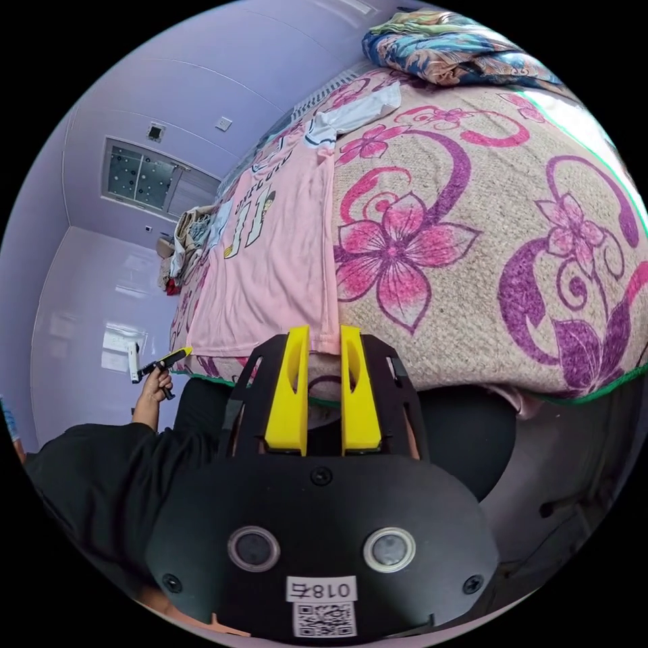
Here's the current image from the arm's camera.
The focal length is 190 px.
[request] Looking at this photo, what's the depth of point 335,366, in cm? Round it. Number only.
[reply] 20
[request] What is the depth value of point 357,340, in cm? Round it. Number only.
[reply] 11
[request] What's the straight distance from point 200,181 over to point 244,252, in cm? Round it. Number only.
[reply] 194
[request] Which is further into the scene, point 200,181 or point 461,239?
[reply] point 200,181
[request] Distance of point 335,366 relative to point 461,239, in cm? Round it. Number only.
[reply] 17
